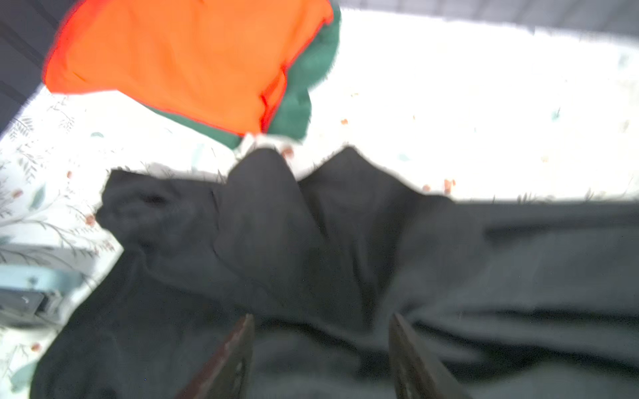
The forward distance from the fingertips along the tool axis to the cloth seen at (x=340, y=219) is 10.7 cm.
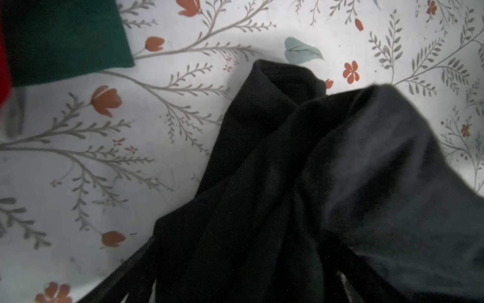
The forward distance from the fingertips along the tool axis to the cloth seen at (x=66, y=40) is 3.4 cm.
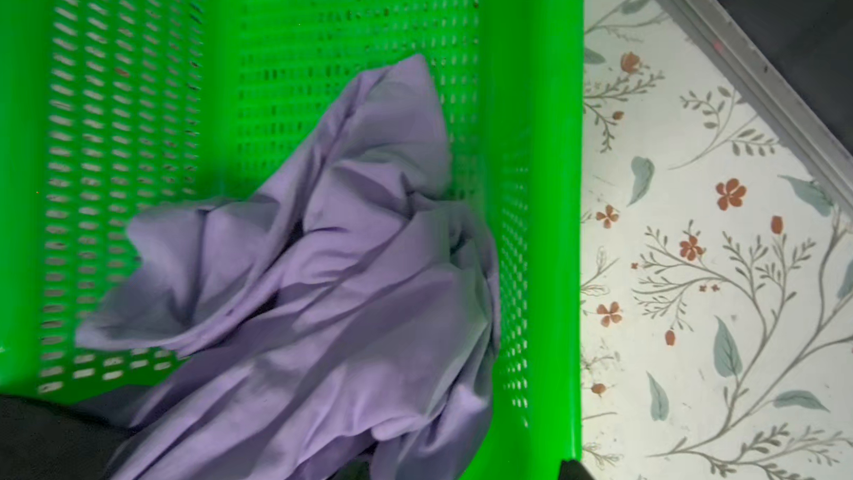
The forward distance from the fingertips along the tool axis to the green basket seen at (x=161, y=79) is 18.6 cm.
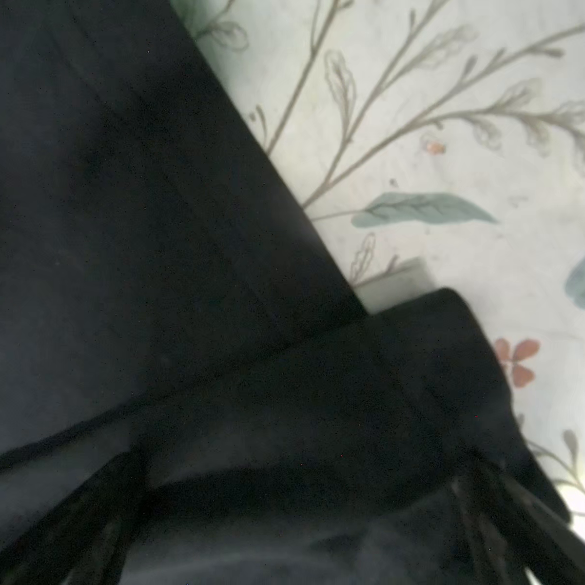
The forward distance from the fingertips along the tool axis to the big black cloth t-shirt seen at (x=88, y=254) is 2.1 cm.
